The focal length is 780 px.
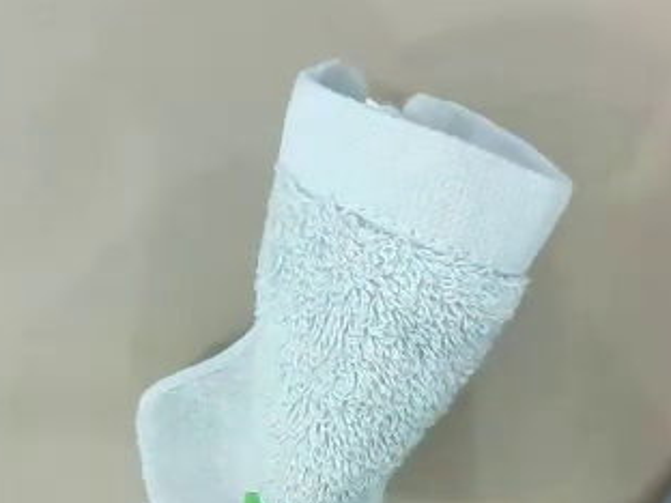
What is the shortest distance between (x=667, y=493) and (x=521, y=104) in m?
0.171

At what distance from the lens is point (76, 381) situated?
1.076ft

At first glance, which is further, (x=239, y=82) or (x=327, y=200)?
(x=239, y=82)

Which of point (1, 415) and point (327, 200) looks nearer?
point (327, 200)

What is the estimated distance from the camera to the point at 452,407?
0.306 m

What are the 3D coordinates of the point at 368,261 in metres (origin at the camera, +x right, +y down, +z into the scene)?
(0.005, 0.002, 0.126)

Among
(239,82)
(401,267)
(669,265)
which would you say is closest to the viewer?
(401,267)

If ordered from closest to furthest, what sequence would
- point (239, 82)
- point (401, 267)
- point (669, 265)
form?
point (401, 267) < point (669, 265) < point (239, 82)

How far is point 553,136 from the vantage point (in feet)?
0.987

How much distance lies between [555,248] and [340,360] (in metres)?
0.194

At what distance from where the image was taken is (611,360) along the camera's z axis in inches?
11.70

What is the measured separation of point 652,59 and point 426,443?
0.184m

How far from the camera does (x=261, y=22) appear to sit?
0.317 metres

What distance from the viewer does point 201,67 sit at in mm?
320

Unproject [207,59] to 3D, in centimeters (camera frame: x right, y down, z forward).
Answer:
(-5.3, -8.2, 32.0)

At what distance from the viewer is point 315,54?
0.314 metres

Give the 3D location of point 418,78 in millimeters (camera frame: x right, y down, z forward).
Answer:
(34, -70, 308)

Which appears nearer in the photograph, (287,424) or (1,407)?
(287,424)

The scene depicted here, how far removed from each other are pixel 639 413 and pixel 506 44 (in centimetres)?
15.9

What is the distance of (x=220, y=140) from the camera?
1.046 ft

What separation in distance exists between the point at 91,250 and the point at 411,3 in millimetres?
172

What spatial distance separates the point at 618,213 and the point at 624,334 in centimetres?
4.8

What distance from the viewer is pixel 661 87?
295mm
